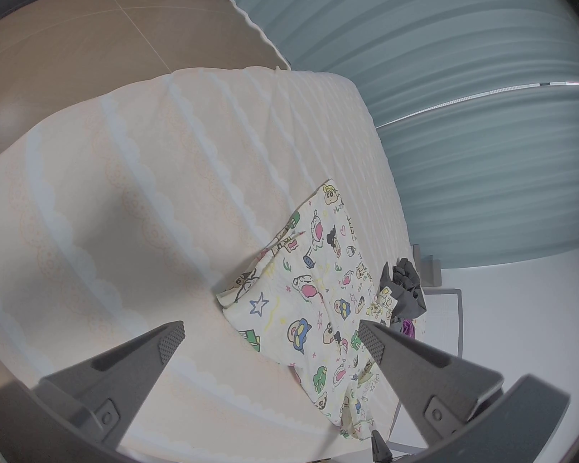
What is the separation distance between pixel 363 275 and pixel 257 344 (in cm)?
34.2

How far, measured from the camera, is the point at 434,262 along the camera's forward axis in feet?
5.79

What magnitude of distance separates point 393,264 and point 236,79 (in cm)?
84.2

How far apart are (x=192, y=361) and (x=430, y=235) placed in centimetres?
213.4

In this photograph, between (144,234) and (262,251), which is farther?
(262,251)

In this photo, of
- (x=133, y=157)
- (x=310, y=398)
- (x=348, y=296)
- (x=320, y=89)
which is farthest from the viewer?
(x=320, y=89)

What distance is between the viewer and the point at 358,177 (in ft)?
1.75

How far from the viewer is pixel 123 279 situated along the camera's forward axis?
102 millimetres

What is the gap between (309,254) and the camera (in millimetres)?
244

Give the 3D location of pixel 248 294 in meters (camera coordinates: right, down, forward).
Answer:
(-0.036, 0.057, 0.159)

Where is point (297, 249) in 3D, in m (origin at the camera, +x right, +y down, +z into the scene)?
(0.011, 0.023, 0.239)

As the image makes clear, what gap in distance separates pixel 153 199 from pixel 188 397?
179 millimetres

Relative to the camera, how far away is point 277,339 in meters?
0.19

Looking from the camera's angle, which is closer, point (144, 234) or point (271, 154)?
point (144, 234)

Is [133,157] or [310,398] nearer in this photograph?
[133,157]

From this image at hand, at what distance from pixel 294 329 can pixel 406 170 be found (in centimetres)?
160.3

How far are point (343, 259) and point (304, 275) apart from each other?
15.7 cm

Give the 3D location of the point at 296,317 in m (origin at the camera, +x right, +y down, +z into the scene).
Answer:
(0.009, 0.101, 0.207)

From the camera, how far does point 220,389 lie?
0.14 m

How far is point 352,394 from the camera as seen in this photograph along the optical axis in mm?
316

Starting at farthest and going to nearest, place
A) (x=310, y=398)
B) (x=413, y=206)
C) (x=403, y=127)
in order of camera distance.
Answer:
(x=413, y=206), (x=403, y=127), (x=310, y=398)

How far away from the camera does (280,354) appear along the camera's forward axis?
7.52 inches

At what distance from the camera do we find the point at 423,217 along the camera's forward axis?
1.55 meters
